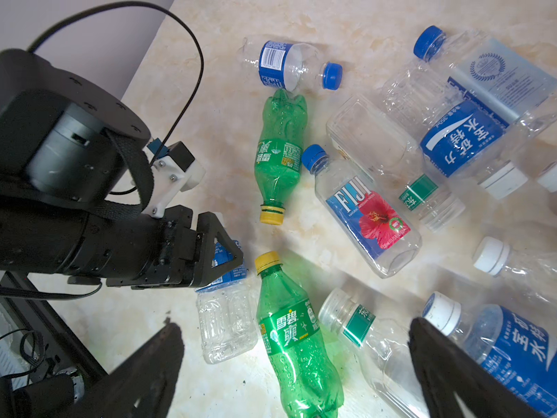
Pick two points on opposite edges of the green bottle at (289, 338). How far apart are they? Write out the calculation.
Real span ~ 5.8 cm
Edges: (265, 346), (320, 329)
Span in the image = sqrt((320 - 265)**2 + (346 - 329)**2) = 58 px
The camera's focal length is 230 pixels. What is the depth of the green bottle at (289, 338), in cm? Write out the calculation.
Depth = focal length * real span / span in the image = 230 * 5.8 / 58 = 23.0 cm
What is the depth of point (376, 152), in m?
0.26
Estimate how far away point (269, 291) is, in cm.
26.1
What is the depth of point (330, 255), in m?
0.29
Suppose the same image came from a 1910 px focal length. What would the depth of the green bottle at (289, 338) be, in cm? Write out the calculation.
Depth = focal length * real span / span in the image = 1910 * 5.8 / 58 = 191.0 cm
